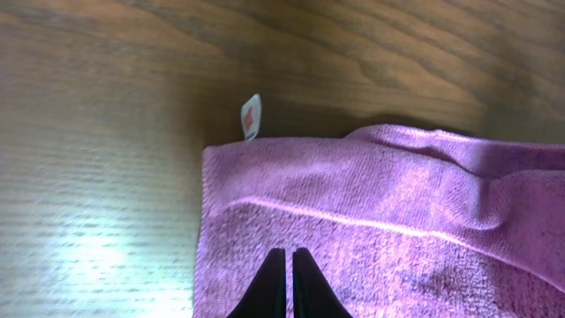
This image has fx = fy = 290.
ok so the point at 508,106 and the point at 175,117, which one is further away from the camera in this shot
Reply in plain English.

Between the point at 508,106 and the point at 175,117, the greater distance from the camera belongs to the point at 508,106.

Tell me the distance from the camera to the point at 467,258. Reply in plain English.

From the viewpoint of this photo, the point at 467,258 is 189 mm away.

Checking: how far is the point at 534,15 from my camera right now? Reply in plain English.

The camera sees the point at 534,15 at a depth of 210 mm.

